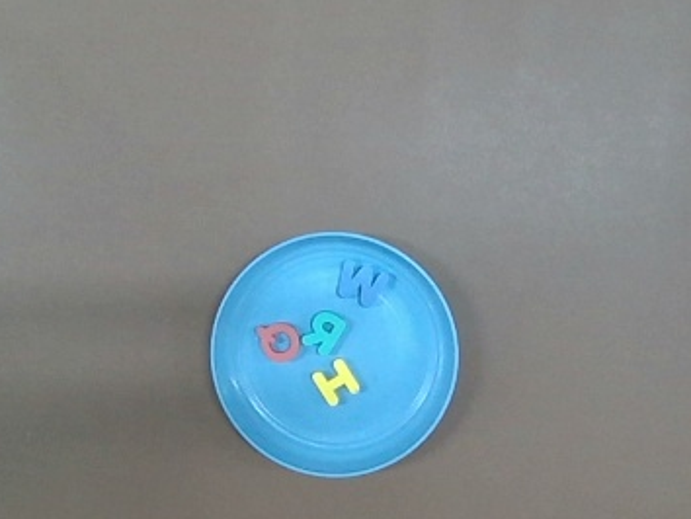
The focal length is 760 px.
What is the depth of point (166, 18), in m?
0.609
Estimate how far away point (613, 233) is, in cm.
60.7
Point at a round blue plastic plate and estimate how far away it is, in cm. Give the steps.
Location: (332, 350)
Endpoints: (211, 354), (457, 354)
Span in the image = 457 - 211 = 246 px
Actual span ≈ 19.7 cm
Distance from the camera = focal length · actual span / span in the image = 760 · 19.7 / 246 = 60.9 cm
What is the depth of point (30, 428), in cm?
64.3
